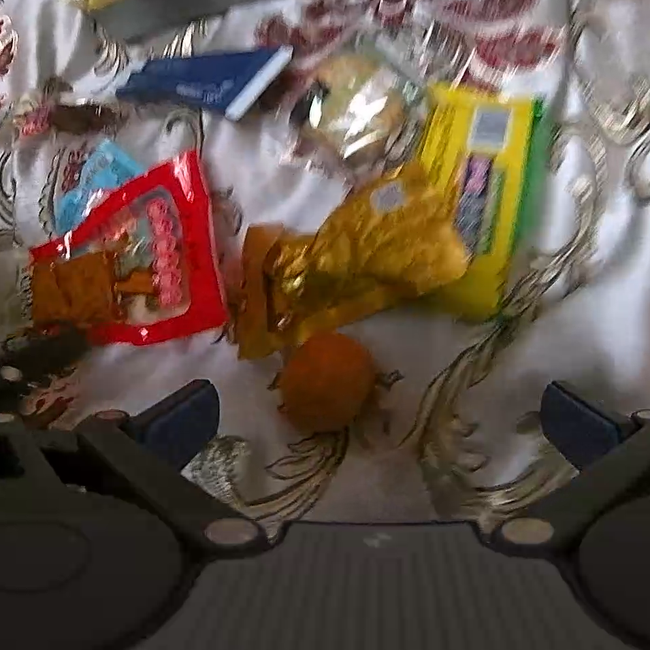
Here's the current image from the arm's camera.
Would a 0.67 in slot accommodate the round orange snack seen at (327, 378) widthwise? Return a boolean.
false
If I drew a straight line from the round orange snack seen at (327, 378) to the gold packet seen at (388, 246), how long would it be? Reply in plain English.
That's roughly 2.3 in.
